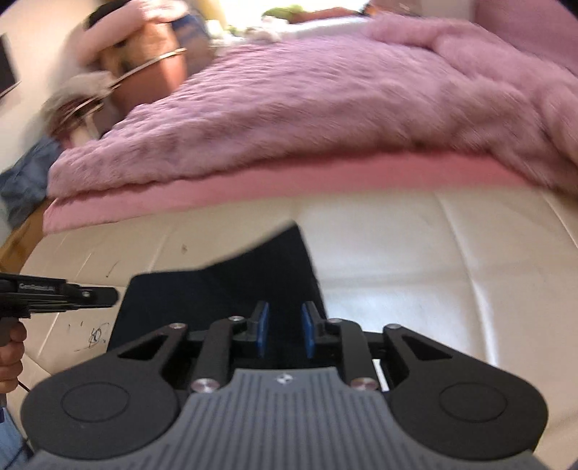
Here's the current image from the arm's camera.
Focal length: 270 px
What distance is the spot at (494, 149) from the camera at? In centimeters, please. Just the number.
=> 32
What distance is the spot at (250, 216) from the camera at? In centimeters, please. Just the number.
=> 38
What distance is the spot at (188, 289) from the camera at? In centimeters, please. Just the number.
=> 24
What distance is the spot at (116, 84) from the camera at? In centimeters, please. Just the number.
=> 143
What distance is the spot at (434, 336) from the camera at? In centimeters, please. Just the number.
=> 20
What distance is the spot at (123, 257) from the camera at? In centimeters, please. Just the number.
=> 39
